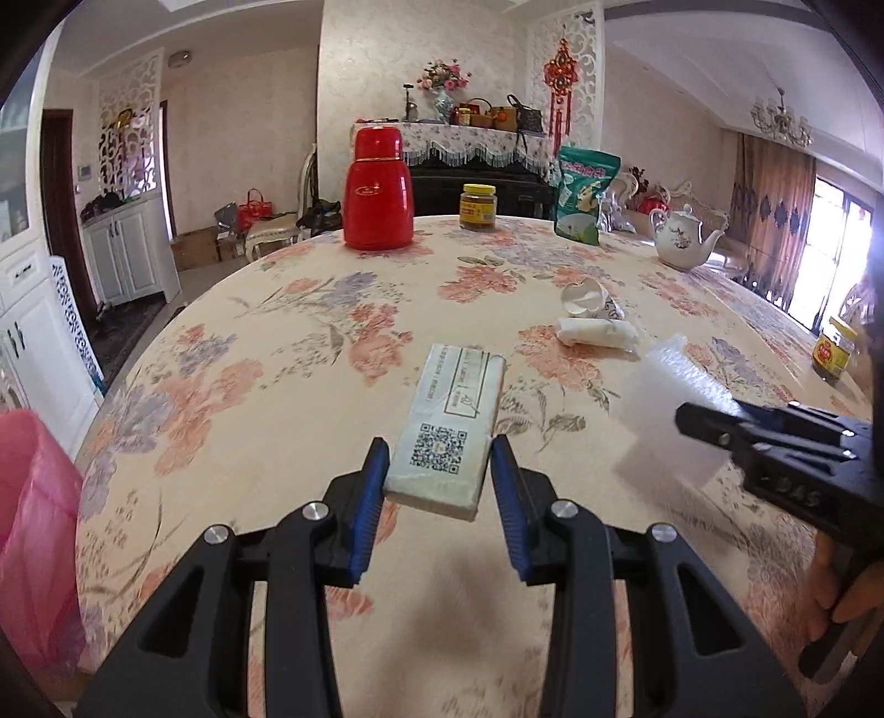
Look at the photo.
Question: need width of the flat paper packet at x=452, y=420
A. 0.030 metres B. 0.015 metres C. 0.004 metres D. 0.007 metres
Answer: A. 0.030 metres

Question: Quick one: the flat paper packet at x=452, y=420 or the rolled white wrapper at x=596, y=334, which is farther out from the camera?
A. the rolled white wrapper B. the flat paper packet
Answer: A. the rolled white wrapper

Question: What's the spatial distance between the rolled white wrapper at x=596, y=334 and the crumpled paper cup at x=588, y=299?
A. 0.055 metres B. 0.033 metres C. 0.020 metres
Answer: A. 0.055 metres

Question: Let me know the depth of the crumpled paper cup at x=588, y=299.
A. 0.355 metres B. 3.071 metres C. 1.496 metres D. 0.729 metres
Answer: A. 0.355 metres

